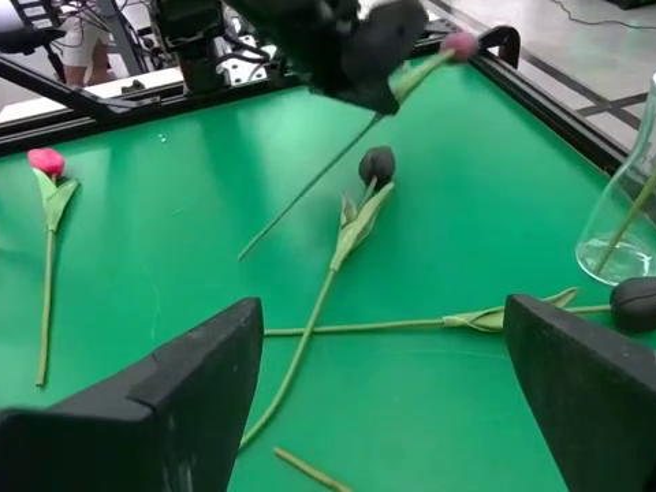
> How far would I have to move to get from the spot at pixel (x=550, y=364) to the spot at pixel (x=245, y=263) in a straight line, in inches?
approx. 12.7 inches
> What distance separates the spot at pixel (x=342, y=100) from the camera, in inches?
approx. 15.2 inches
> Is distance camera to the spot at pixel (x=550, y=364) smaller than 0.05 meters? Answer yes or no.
no
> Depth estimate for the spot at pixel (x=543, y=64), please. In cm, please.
approx. 256.0 centimeters
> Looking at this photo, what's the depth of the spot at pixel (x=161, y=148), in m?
approx. 0.556 meters
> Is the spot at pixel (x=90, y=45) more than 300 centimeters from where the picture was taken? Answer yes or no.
no
